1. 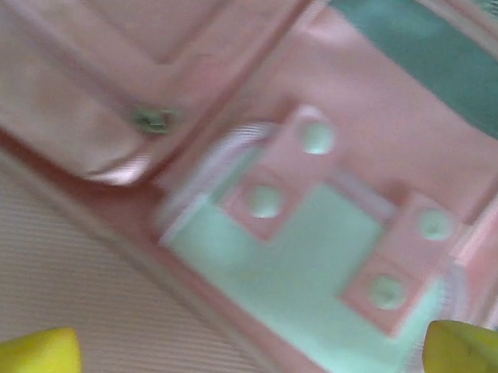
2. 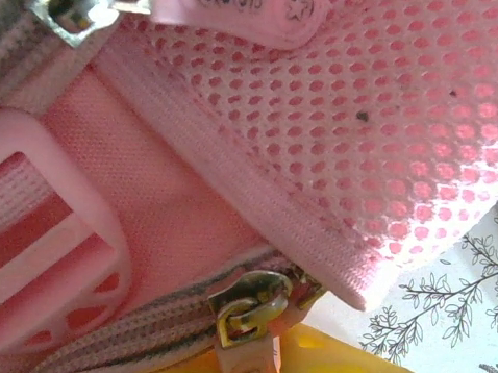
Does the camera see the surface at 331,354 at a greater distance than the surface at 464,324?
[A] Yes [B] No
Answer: B
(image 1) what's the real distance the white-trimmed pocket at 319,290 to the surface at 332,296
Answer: 6 mm
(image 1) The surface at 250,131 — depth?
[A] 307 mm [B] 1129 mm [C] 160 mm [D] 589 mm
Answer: C
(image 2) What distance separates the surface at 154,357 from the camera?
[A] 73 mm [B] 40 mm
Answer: A
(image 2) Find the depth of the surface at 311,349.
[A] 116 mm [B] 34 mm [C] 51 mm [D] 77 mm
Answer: D
